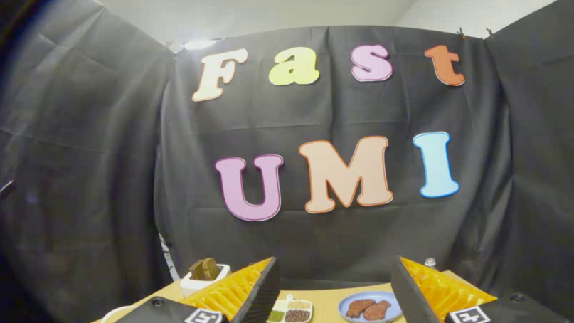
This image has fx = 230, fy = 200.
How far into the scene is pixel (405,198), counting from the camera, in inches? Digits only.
33.1
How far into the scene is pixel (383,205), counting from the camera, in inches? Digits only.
33.7
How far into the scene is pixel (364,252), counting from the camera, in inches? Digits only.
33.1
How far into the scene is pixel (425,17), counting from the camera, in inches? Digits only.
62.2
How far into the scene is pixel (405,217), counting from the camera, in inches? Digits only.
32.5
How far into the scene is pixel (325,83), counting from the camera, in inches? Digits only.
39.4
